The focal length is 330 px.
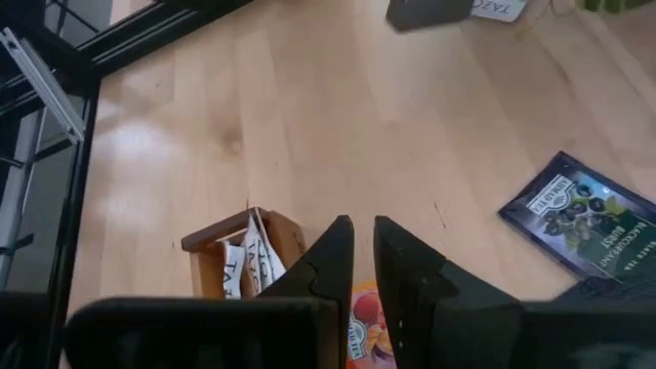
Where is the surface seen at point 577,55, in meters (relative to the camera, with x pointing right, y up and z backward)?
(0.198, 0.100, -0.257)

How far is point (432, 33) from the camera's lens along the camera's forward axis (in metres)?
0.314

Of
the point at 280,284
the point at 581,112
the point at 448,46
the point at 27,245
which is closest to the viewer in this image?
the point at 280,284

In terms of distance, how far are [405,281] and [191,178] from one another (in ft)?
1.081

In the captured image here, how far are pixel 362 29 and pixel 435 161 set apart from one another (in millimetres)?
172

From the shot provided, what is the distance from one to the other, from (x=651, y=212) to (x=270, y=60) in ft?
1.168

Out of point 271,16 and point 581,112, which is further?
point 271,16

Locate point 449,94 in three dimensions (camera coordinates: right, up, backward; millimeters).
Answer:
(107, 76, -285)

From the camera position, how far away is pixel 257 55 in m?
0.390

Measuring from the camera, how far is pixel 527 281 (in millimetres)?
217

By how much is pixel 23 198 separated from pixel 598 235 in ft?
8.775

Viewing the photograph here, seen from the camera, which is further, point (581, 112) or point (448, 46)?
point (448, 46)

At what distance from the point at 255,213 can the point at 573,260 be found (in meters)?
0.208

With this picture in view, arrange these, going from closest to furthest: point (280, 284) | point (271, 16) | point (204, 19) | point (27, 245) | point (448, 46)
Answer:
point (280, 284) < point (448, 46) < point (271, 16) < point (204, 19) < point (27, 245)

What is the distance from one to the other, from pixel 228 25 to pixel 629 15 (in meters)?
0.412

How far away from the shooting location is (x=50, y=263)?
379 millimetres

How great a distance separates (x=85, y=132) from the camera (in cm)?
45.6

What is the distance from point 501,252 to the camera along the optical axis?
22.8 centimetres

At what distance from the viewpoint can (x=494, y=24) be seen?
11.56 inches

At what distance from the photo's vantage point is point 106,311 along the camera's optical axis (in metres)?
0.035

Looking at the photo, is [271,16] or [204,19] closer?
[271,16]

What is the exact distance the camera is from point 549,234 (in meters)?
0.220

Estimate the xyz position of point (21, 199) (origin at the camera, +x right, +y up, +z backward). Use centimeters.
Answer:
(-183.8, -9.7, -198.0)
